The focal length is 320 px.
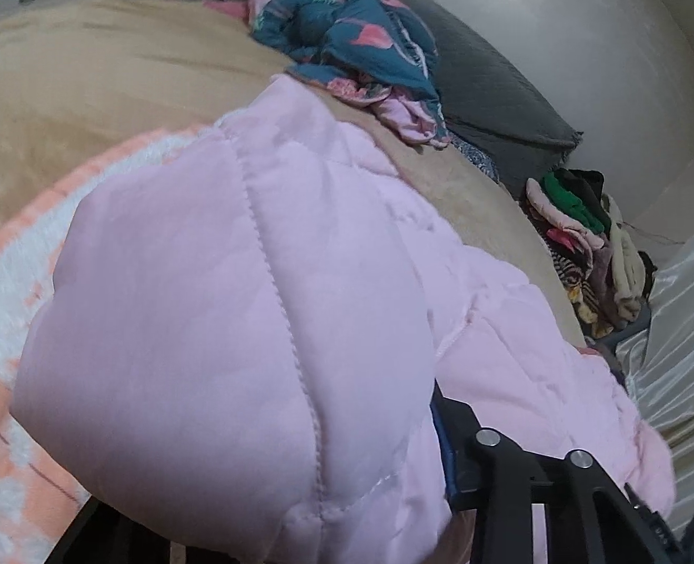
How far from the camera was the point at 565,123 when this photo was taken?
1476mm

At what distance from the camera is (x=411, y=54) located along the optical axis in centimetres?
89.1

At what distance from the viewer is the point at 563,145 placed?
1.490m

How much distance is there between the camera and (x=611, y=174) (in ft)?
5.191

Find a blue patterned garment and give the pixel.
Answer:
(353,32)

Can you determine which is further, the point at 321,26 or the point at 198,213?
the point at 321,26

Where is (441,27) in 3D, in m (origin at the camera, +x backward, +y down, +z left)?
(-1.287, -1.382, -0.489)

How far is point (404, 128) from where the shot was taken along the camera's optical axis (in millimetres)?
811

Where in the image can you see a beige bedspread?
[69,95]

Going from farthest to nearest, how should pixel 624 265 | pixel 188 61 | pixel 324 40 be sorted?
pixel 624 265, pixel 324 40, pixel 188 61

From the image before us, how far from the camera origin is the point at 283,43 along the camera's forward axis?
0.873 m

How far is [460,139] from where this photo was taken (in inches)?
59.83

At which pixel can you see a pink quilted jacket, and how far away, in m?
(232, 300), 0.059 m

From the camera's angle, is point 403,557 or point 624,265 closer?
point 403,557

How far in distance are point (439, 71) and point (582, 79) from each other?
1000 millimetres

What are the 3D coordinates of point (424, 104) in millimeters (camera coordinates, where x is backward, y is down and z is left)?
(-805, -505, -214)

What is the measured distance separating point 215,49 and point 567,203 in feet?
5.389

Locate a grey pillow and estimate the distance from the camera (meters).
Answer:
(505, 116), 1.475 meters

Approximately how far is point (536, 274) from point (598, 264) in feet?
2.911

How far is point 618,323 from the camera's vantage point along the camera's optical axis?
1.351 meters

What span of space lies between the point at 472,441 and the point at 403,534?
30 millimetres
